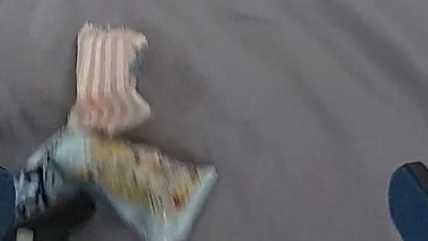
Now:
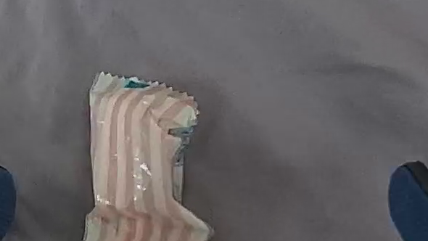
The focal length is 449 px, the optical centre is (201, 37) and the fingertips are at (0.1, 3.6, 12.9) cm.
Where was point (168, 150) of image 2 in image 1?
[127, 65]
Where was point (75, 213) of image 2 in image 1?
[59, 115]
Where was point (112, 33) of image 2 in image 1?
out of view
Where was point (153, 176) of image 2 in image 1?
[117, 80]
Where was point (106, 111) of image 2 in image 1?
[88, 46]
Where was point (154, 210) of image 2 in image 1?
[115, 95]
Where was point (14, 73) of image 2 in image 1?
[26, 21]
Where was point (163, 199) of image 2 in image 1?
[123, 90]
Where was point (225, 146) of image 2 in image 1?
[164, 65]
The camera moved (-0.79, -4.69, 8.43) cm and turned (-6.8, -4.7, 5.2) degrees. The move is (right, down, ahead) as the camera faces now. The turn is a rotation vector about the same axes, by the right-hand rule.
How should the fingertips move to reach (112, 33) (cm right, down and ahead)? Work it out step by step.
In image 1: out of view, so can't triangulate
Depth by eye ≈ 16.6 cm
Right of the camera = (x - centre x) × depth / focal length = (112 - 201) × 16.6 / 449 = -3.3 cm
Down from the camera = (y - centre y) × depth / focal length = (33 - 37) × 16.6 / 449 = -0.1 cm
Offset = (right, down, depth) - fingertips = (-3.3, -0.1, 16.6) - (0.1, 3.6, 12.9) = (-3.4, -3.7, 3.7) cm
Between the fingers? no
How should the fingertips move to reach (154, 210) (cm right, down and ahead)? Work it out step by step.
In image 1: (115, 95)
Lens distortion: large, but it mostly cancels out here
Corrected for the turn = (115, 95) rotated by (6.8, 4.7, -5.2) degrees = (156, 47)
Disparity in y = 47 - 210 = -163 px
Pixels from centre = 47 - 37 = 10 px
Depth = (focal length × move down - pixels from centre × move ahead) / disparity = (449 × (-4.69) - 10 × 8.43) / (-163) = (-2105.81 - 84.3) / (-163) = -2190.11 / (-163) = 13.4 cm
Right of the camera ≈ -1.5 cm
Down from the camera ≈ 5.5 cm
Offset = (right, down, depth) - fingertips = (-1.5, 5.5, 13.4) - (0.1, 3.6, 12.9) = (-1.6, 1.9, 0.5) cm
Between the fingers? no
